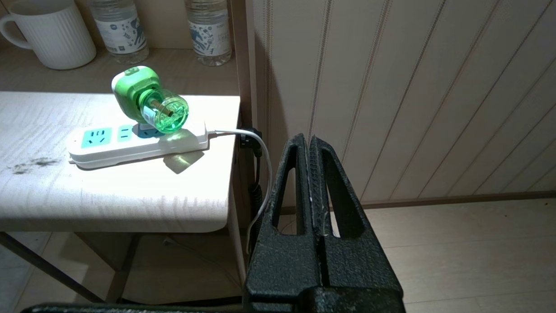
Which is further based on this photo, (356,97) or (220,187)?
(356,97)

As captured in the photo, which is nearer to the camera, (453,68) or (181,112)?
(181,112)

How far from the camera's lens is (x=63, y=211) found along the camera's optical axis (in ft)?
1.197

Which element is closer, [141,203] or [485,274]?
[141,203]

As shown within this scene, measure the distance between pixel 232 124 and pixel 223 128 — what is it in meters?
0.016

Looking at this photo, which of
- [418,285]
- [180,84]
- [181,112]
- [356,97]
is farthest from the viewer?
[418,285]

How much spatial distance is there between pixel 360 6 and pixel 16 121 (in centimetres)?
60.7

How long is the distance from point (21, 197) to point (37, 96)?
8.18 inches

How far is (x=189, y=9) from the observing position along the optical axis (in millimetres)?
489

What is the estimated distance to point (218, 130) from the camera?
430 millimetres

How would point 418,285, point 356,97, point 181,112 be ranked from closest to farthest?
point 181,112, point 356,97, point 418,285

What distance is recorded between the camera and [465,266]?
1115mm

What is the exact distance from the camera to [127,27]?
1.645ft

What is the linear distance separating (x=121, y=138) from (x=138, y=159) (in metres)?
0.035

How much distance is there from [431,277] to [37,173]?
122.8cm

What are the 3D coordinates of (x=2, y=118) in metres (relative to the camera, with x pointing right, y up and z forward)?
(-0.418, 0.058, 0.454)

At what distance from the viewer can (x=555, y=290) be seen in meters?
1.037

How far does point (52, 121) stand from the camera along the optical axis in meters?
0.453

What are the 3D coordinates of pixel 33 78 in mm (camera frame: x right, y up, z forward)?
(-425, 136, 518)

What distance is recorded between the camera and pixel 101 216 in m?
0.369

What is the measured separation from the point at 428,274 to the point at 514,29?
0.882 m

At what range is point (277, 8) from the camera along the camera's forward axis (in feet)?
1.773

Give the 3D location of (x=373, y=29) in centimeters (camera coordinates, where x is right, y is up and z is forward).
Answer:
(19.4, 25.6, 58.7)
